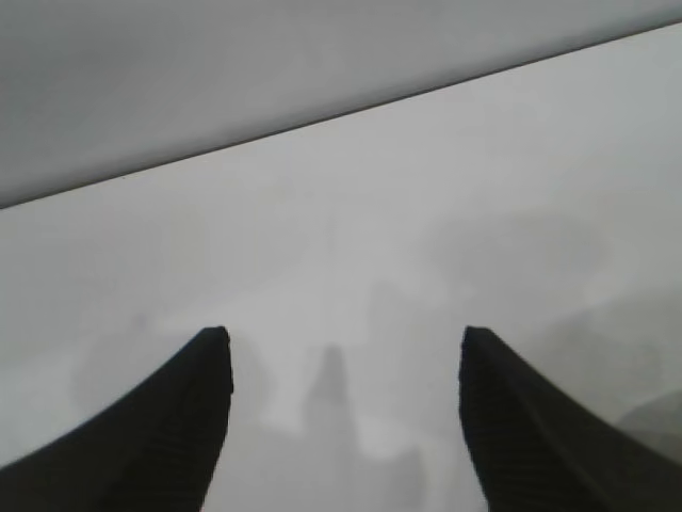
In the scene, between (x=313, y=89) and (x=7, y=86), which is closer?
(x=7, y=86)

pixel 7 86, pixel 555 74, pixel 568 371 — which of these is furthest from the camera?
pixel 555 74

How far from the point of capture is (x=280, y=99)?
1.011 ft

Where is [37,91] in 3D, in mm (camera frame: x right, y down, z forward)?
(-134, -65, 241)

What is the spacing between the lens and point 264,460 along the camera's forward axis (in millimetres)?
250

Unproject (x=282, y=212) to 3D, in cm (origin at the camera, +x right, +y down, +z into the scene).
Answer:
(-3.4, -1.5, 29.1)

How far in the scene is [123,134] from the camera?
0.28m

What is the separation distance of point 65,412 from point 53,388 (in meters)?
0.01

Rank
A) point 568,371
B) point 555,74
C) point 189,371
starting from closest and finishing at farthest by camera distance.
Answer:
point 189,371, point 568,371, point 555,74

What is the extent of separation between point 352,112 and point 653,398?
224mm

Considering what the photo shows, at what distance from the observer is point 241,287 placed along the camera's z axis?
0.900ft

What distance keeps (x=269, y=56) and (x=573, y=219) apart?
191 mm

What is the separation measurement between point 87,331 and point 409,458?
16.1cm

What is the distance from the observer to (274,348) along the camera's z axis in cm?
26.7

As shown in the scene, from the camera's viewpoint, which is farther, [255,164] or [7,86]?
[255,164]

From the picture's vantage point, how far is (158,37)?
239 millimetres

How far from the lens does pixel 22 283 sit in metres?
0.26

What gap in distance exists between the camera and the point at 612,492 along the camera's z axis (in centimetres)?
6.4

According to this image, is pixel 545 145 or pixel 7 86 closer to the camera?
pixel 7 86

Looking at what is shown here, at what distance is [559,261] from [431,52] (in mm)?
141

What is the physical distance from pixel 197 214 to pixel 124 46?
8.6 cm

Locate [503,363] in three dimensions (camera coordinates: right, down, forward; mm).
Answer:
(29, 22, 102)

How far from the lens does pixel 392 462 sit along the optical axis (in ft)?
0.85
